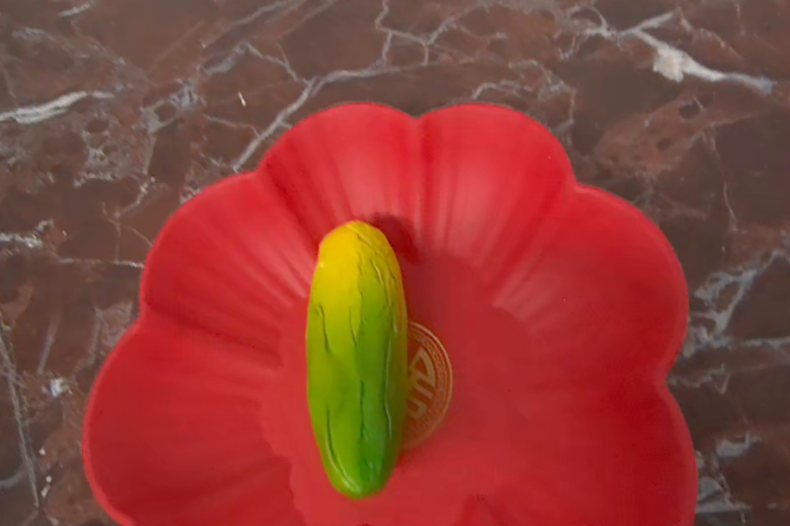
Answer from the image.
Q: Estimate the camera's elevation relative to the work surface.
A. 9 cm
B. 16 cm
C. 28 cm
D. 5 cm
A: C
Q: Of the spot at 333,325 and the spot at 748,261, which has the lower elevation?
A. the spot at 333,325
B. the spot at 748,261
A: B
